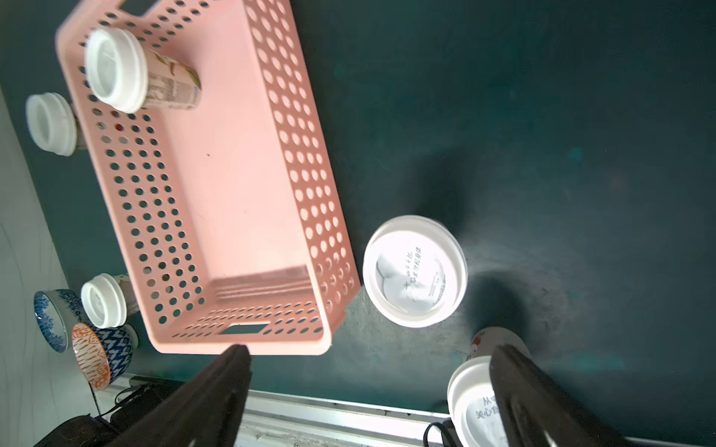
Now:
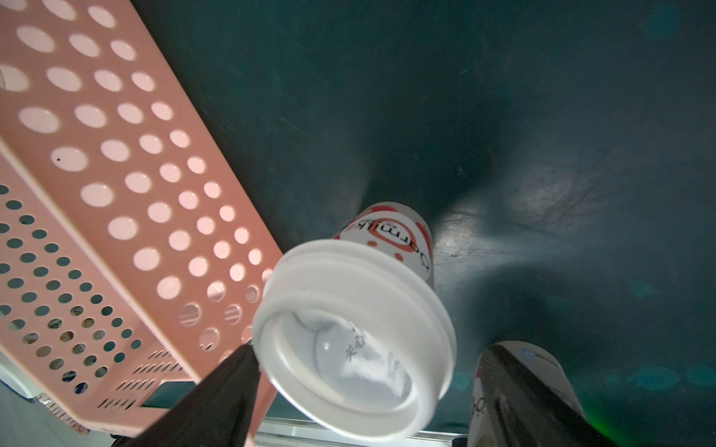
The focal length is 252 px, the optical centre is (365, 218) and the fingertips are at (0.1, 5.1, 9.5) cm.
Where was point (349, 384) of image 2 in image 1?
[403, 301]
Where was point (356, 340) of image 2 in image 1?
[410, 279]
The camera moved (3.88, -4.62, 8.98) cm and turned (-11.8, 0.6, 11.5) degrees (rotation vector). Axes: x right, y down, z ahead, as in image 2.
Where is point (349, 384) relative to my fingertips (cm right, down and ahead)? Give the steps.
Same point in image 1: (403, 301)
Lens distortion: small
Without the rotation = (403, 301) rotated by (11.8, -0.6, -11.5) degrees = (409, 238)
Shift in y = 238 - 384 = -146 px
Pixels from centre = 238 - 218 = 20 px
Depth = (focal length × move down - pixels from centre × move ahead) / shift = (252 × (-4.62) - 20 × 8.98) / (-146) = (-1164.24 - 179.6) / (-146) = -1343.84 / (-146) = 9.2 cm
Right of the camera ≈ -0.6 cm
Down from the camera ≈ 5.7 cm
From the fingertips = (right, down, depth) - fingertips = (-0.6, 5.7, 9.2) - (0.1, 5.1, 9.5) = (-0.7, 0.6, -0.3) cm
Between the fingers? yes
